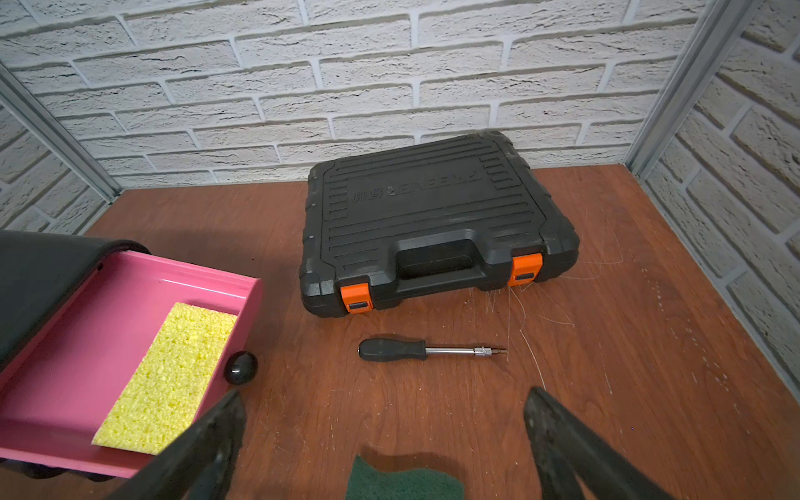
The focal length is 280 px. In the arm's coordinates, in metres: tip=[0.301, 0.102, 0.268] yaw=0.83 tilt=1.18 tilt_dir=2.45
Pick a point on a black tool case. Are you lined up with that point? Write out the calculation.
Black tool case: at (431, 217)
Going straight down, the gripper lands at: (415, 473)
Error right in the image ≈ 0.041 m
Error up in the image ≈ 0.266 m
Image right, in the arm's axes = (cos(yaw), sin(yaw)) = (cos(0.83), sin(0.83)) = (0.675, 0.738)
Image up, in the arm's axes = (-sin(yaw), cos(yaw)) = (-0.738, 0.675)
Move = error right × image right + error up × image up = 0.041 × (0.675, 0.738) + 0.266 × (-0.738, 0.675) = (-0.169, 0.210) m
Goal = tip + move = (0.301, 0.102) + (-0.169, 0.210) = (0.132, 0.312) m
Length of the move = √((-0.169)² + 0.210²) = 0.270 m
Lined up (within 0.02 m)? 0.270 ≥ 0.02, so no
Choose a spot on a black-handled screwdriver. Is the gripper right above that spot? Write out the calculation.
Black-handled screwdriver: at (376, 349)
Going straight down, the gripper lands at: (415, 473)
Error right in the image ≈ -0.043 m
Error up in the image ≈ 0.117 m
Image right, in the arm's axes = (cos(yaw), sin(yaw)) = (cos(0.83), sin(0.83)) = (0.675, 0.738)
Image up, in the arm's axes = (-sin(yaw), cos(yaw)) = (-0.738, 0.675)
Move = error right × image right + error up × image up = -0.043 × (0.675, 0.738) + 0.117 × (-0.738, 0.675) = (-0.115, 0.047) m
Goal = tip + move = (0.301, 0.102) + (-0.115, 0.047) = (0.186, 0.149) m
Length of the move = √((-0.115)² + 0.047²) = 0.124 m
Lined up (within 0.02 m)? 0.124 ≥ 0.02, so no
